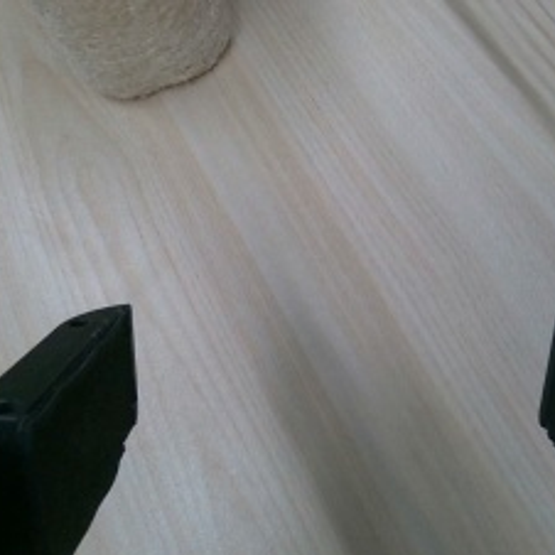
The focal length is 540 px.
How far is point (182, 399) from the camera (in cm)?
16.2
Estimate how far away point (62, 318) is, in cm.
17.3
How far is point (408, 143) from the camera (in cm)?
16.9
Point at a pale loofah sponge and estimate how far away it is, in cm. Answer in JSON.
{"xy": [141, 42], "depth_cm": 16.5}
